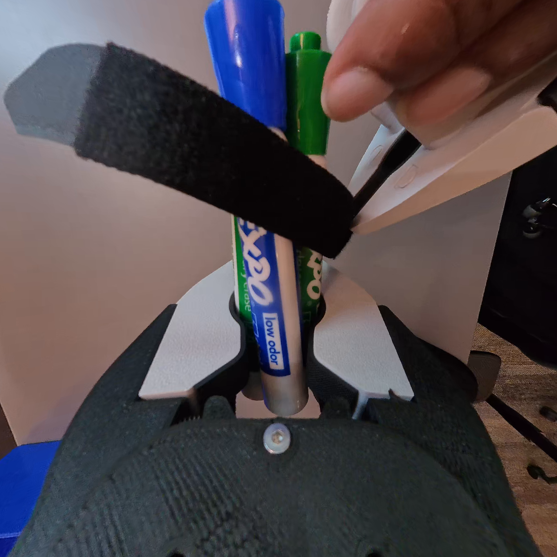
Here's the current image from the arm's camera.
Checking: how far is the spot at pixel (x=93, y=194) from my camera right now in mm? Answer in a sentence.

Its depth is about 220 mm.

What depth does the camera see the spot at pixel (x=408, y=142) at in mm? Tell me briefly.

Approximately 87 mm.

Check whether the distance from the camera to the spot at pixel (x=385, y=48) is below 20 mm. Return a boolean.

False

